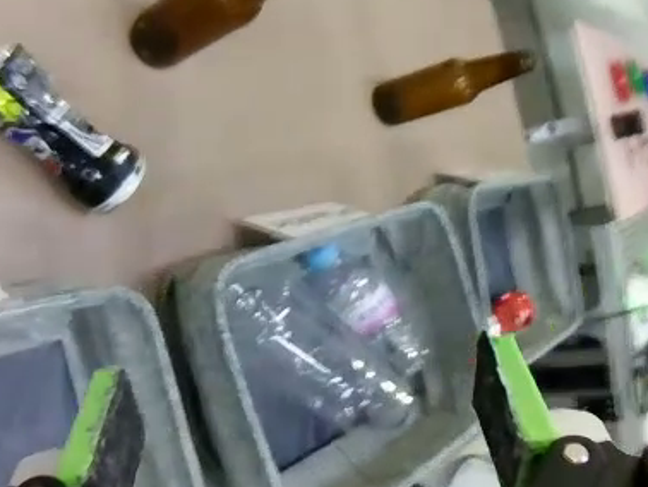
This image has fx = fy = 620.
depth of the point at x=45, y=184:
0.408m.
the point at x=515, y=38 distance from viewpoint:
2.954m.
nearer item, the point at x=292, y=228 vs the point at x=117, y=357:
The point at x=117, y=357.
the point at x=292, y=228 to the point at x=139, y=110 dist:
0.158m.
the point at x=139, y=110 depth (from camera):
0.472m.
